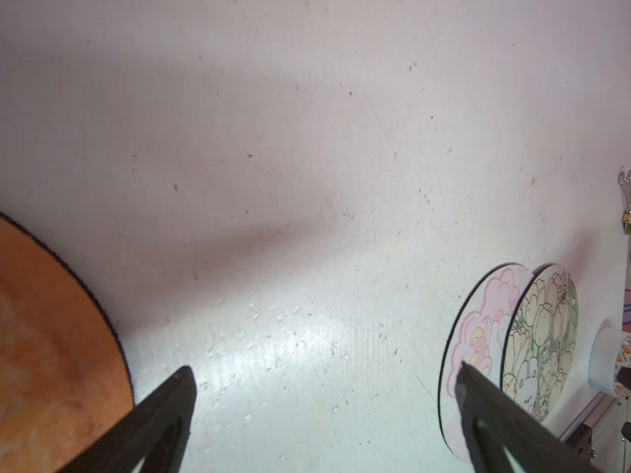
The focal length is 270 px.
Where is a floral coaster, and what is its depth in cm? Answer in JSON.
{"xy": [538, 353], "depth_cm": 29.6}
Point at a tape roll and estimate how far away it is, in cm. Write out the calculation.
Pixel: (612, 350)
Edge pixels: (601, 391), (620, 330)
Apparent size = √((620 - 601)² + (391 - 330)²) = 64 px
Physical size ≈ 8.6 cm
Distance from the camera = focal length × physical size / apparent size = 270 × 8.6 / 64 = 36.3 cm
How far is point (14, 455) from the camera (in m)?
0.092
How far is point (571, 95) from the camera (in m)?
0.289
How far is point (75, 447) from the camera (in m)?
0.100
